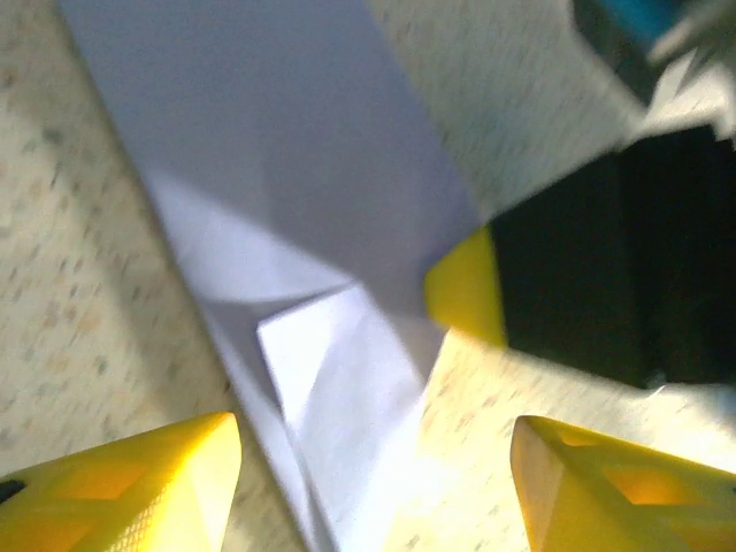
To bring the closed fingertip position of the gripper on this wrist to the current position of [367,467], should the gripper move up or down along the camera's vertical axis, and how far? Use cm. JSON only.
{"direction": "down", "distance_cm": 2.7}

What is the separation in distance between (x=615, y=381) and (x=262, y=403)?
3.72 inches

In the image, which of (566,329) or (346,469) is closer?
(566,329)

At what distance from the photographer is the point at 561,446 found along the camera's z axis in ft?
0.25

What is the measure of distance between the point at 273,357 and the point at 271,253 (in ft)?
0.10

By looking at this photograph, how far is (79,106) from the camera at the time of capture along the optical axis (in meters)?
0.12

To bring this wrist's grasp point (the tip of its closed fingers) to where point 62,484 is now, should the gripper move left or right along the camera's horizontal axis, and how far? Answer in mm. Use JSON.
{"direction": "left", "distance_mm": 46}

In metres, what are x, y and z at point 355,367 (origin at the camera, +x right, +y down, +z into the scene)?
(-0.004, 0.030, 0.146)

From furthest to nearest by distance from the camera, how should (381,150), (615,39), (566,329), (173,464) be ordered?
(381,150), (615,39), (566,329), (173,464)

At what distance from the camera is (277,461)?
0.429 feet

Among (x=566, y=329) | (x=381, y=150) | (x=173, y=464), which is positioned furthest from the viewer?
(x=381, y=150)

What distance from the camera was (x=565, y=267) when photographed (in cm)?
11.1

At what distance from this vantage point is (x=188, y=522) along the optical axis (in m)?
0.07

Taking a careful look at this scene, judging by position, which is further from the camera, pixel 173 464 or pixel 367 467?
pixel 367 467

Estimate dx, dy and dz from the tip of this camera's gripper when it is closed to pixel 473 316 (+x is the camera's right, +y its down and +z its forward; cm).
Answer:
(2.8, -2.3, 3.3)

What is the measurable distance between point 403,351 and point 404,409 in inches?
0.77

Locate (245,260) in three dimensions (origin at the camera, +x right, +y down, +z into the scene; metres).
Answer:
(-0.037, -0.004, 0.135)

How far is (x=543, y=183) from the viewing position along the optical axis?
0.20 m

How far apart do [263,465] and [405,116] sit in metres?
0.13

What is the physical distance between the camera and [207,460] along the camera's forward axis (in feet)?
0.26

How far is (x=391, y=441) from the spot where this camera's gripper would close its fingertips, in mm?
59

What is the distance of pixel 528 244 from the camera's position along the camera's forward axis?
0.379 feet

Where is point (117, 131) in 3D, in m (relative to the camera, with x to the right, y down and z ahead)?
(-0.070, -0.040, 0.123)

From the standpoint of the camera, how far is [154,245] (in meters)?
0.12

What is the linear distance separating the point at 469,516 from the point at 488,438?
0.091 ft
